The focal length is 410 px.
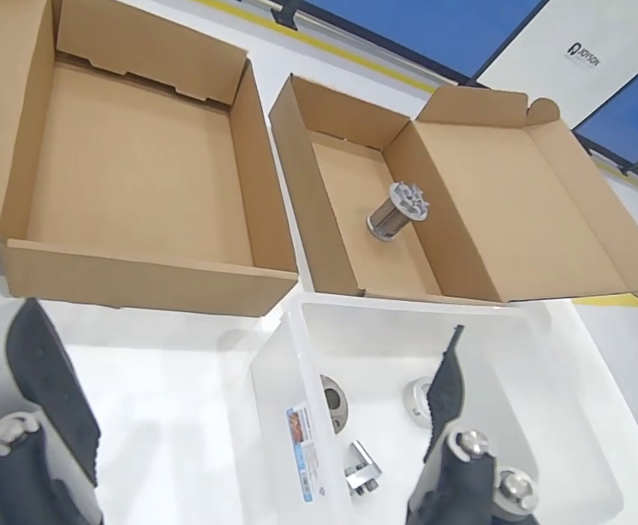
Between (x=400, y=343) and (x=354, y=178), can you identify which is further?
(x=354, y=178)

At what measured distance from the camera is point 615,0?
267.2 centimetres

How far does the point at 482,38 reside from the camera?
8.688ft

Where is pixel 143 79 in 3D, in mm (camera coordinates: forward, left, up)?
(473, 205, 218)

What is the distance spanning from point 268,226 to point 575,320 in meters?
0.576

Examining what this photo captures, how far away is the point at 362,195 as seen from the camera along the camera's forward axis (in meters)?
0.589

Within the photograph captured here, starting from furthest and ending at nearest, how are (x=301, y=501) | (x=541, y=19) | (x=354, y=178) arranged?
(x=541, y=19) > (x=354, y=178) > (x=301, y=501)

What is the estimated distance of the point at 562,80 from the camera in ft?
10.171

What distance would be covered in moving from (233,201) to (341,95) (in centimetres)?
23.5

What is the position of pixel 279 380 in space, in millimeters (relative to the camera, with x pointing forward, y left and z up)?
(295, 28, -87)

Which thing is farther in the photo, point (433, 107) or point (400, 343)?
point (433, 107)

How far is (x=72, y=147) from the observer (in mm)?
365

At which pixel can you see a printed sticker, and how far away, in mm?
(307, 448), 256 mm

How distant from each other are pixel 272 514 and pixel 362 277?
0.285 meters

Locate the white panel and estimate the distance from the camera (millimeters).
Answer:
(587, 56), 2976 millimeters

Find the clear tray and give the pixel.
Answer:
(283, 337)

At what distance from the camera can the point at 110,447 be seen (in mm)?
246

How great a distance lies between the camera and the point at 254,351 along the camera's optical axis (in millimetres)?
354

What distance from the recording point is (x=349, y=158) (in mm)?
622

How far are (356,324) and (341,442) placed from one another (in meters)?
0.106
